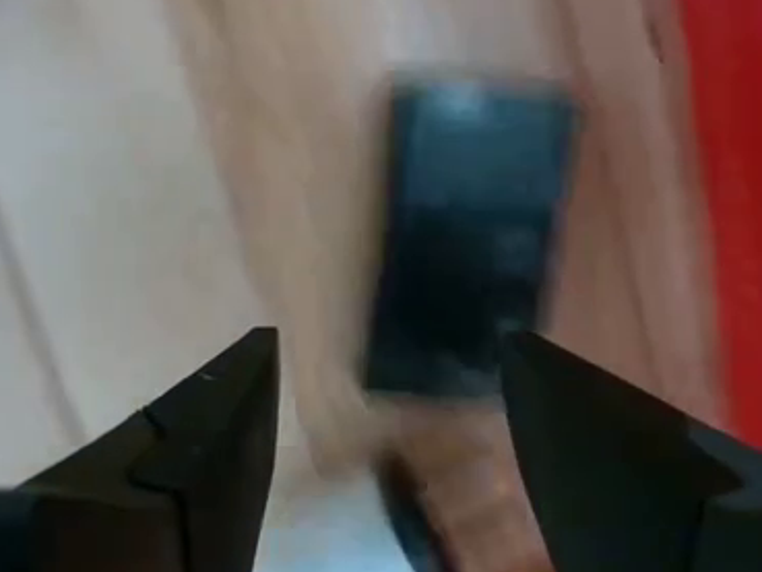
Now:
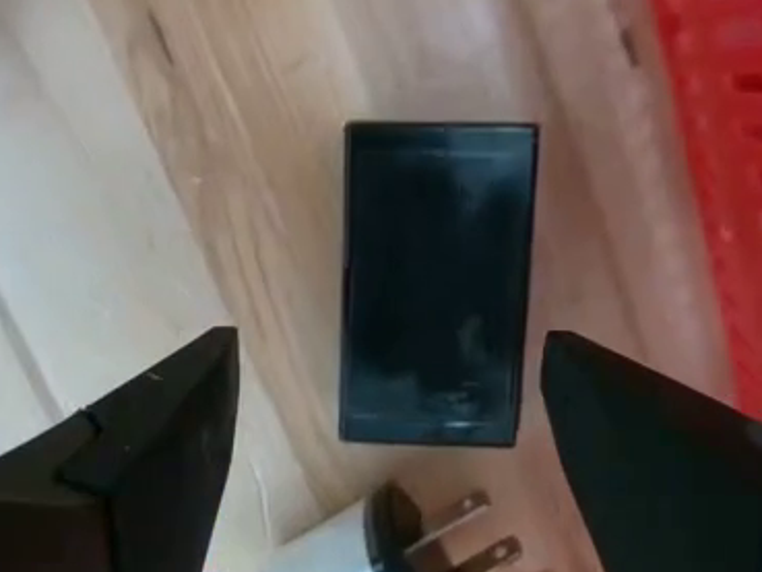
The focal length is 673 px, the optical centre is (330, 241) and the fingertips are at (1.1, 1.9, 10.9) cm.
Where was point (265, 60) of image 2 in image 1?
[309, 7]
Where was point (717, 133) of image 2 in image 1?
[741, 127]
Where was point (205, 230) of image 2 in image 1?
[229, 169]
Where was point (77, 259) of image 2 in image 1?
[92, 192]
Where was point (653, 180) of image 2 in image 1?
[667, 174]
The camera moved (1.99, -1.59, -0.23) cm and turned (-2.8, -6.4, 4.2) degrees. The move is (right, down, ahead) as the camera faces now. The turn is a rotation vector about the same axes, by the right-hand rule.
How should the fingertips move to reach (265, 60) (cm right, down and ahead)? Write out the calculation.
Same point in image 1: (309, 7)
Lens distortion: small
Without the rotation = (309, 7) rotated by (2.8, 6.4, -4.2) degrees = (366, -31)
Parallax in x = 366 - 265 = 101 px
Pixels from centre = 366 - 330 = 36 px
Depth = (focal length * move right - pixels from centre * move ahead) / parallax = (673 * 1.99 - 36 * (-0.23)) / 101 = (1339.27 - (-8.28)) / 101 = 1347.55 / 101 = 13.3 cm
Right of the camera = (x - centre x) * depth / focal length = (265 - 330) * 13.3 / 673 = -1.3 cm
Down from the camera = (y - centre y) * depth / focal length = (60 - 241) * 13.3 / 673 = -3.6 cm
From the fingertips = (right, down, depth) - fingertips = (-1.3, -3.6, 13.3) - (1.1, 1.9, 10.9) = (-2.4, -5.5, 2.4) cm
Would closing now pinch that exact spot? no
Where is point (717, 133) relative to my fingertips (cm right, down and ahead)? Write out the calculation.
Same point in image 1: (741, 127)
Lens distortion: small
Without the rotation = (741, 127) rotated by (2.8, 6.4, -4.2) degrees = (846, 47)
Parallax in x = 846 - 717 = 129 px
Pixels from centre = 846 - 330 = 516 px
Depth = (focal length * move right - pixels from centre * move ahead) / parallax = (673 * 1.99 - 516 * (-0.23)) / 129 = (1339.27 - (-118.68)) / 129 = 1457.95 / 129 = 11.3 cm
Right of the camera = (x - centre x) * depth / focal length = (717 - 330) * 11.3 / 673 = 6.5 cm
Down from the camera = (y - centre y) * depth / focal length = (133 - 241) * 11.3 / 673 = -1.8 cm
From the fingertips = (right, down, depth) - fingertips = (6.5, -1.8, 11.3) - (1.1, 1.9, 10.9) = (5.4, -3.7, 0.4) cm
Would closing now pinch that exact spot? no
